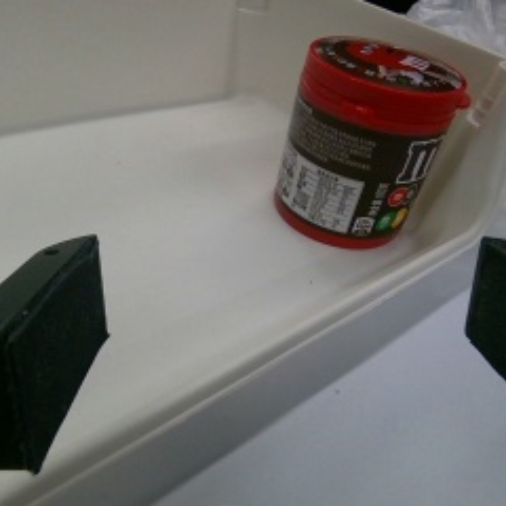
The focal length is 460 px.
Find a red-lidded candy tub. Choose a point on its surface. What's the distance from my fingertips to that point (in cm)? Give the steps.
Where the fingertips would meet: pixel (281, 261), depth ≈ 11.2 cm
Red-lidded candy tub: pixel (361, 148), depth ≈ 17.7 cm
Ahead = object depth − fingertip depth = 17.7 − 11.2 = 6.5 cm
Right of the fingertips ≈ 3.7 cm
Down from the fingertips ≈ -4.2 cm
Distance = √(ahead² + right² + down²) = √(6.5² + 3.7² + (-4.2)²) = 8.6 cm
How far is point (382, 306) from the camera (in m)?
0.186
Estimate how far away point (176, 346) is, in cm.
15.5
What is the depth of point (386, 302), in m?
0.188
